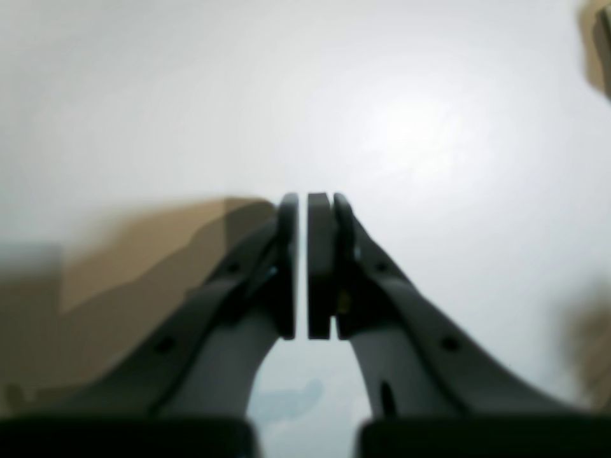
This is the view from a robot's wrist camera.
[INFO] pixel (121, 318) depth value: 13.2 cm
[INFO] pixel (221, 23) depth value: 12.7 cm
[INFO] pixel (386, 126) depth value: 15.3 cm
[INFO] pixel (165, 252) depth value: 13.3 cm
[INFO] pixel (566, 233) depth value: 19.9 cm
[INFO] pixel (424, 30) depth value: 15.3 cm
